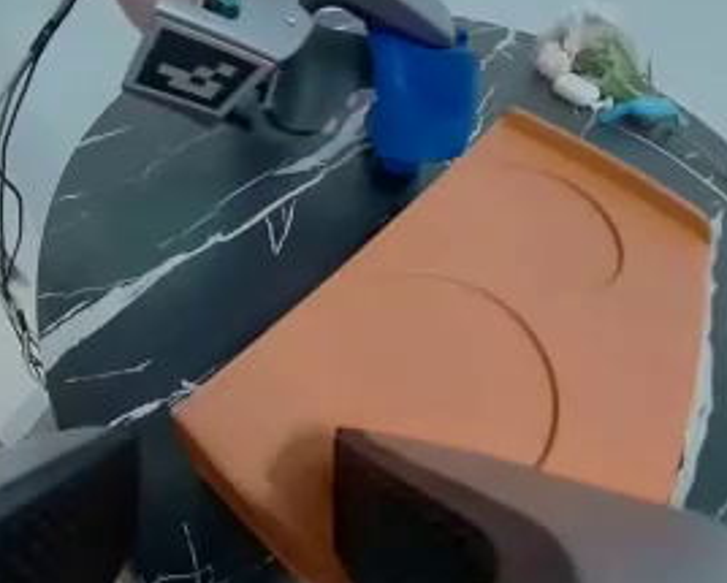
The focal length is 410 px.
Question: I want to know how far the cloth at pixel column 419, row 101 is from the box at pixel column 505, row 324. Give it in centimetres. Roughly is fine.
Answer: 12 cm

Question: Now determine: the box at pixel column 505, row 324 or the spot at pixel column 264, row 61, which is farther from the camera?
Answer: The box at pixel column 505, row 324

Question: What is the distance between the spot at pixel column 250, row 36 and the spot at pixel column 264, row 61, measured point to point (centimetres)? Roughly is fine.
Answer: 1 cm

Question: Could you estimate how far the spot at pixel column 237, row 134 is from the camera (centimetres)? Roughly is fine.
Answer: 31 cm

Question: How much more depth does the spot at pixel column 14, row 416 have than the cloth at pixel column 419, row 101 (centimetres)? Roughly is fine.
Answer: 43 cm

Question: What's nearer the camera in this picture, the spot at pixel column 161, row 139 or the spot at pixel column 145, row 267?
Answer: The spot at pixel column 145, row 267

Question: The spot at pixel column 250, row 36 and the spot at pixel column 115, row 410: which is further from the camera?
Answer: The spot at pixel column 115, row 410

